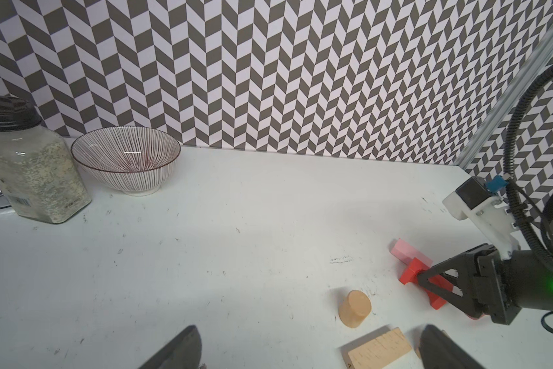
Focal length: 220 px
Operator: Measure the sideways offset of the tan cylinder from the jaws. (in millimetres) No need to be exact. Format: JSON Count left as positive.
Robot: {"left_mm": -56}
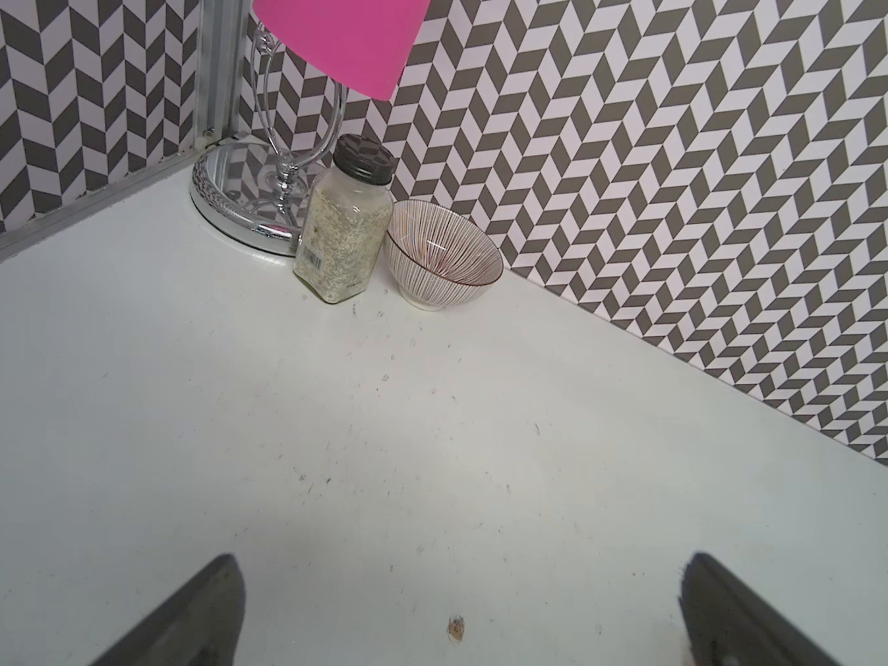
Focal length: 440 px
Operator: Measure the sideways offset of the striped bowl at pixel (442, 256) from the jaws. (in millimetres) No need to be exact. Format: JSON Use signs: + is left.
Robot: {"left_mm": 7}
